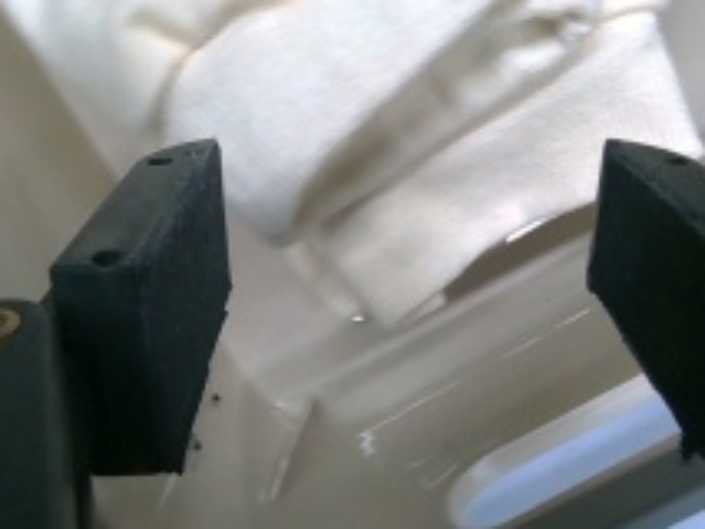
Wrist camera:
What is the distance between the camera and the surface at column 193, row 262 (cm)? About 9.2 centimetres.
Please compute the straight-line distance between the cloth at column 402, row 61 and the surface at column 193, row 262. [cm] About 5.2 centimetres.
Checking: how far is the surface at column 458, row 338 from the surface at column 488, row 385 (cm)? About 1.6 centimetres.
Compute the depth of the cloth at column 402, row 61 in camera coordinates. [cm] About 11.9 centimetres.
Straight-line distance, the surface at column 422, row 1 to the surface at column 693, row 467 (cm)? About 8.7 centimetres.
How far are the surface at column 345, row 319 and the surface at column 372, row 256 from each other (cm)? About 4.4 centimetres.
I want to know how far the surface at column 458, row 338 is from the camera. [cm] About 19.0 centimetres.
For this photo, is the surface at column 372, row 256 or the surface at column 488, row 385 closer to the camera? The surface at column 372, row 256.
